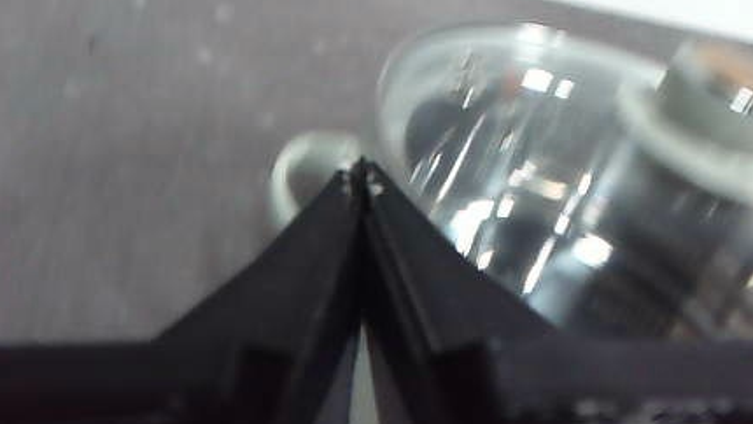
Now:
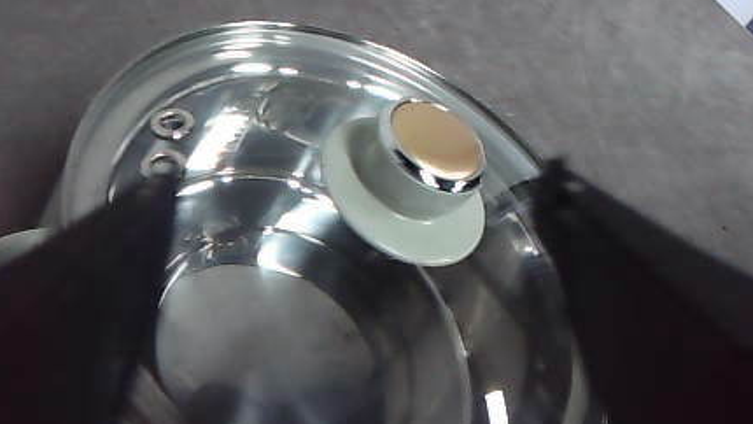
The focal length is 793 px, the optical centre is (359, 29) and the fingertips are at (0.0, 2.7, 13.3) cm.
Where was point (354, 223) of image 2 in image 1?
[661, 154]
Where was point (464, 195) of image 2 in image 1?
out of view
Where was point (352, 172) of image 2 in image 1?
[656, 114]
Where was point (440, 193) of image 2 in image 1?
[752, 123]
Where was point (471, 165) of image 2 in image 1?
out of view
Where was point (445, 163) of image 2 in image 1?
out of view
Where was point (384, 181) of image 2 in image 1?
[690, 115]
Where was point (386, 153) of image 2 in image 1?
[691, 90]
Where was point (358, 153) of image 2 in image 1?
[657, 101]
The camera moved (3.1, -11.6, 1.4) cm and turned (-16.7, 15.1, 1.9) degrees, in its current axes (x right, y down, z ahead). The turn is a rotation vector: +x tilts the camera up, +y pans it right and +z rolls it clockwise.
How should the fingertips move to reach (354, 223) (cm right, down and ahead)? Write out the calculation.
Same point in image 1: (661, 154)
Lens distortion: small
Without the rotation = (661, 154) rotated by (16.7, -15.1, -1.9) degrees = (437, -87)
Parallax in y = -87 - 223 = -310 px
Pixels from centre = -87 - 29 = -116 px
Depth = (focal length * move down - pixels from centre * move ahead) / parallax = (793 * (-11.6) - (-116) * 1.4) / (-310) = (-9198.8 - (-162.4)) / (-310) = -9036.4 / (-310) = 29.1 cm
Right of the camera = (x - centre x) * depth / focal length = (354 - 359) * 29.1 / 793 = -0.2 cm
Down from the camera = (y - centre y) * depth / focal length = (223 - 29) * 29.1 / 793 = 7.1 cm
From the fingertips = (right, down, depth) - fingertips = (-0.2, 7.1, 29.1) - (0.0, 2.7, 13.3) = (-0.2, 4.4, 15.8) cm
Is that point where the fingertips would close? no
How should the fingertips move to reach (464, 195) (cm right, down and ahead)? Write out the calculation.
Same point in image 1: out of view, so can't triangulate
Estimated depth: about 29.7 cm
Right of the camera = (x - centre x) * depth / focal length = (464 - 359) * 29.7 / 793 = 3.9 cm
Down from the camera = (y - centre y) * depth / focal length = (195 - 29) * 29.7 / 793 = 6.2 cm
From the fingertips = (right, down, depth) - fingertips = (3.9, 6.2, 29.7) - (0.0, 2.7, 13.3) = (3.9, 3.5, 16.4) cm
Is that point where the fingertips would close? no
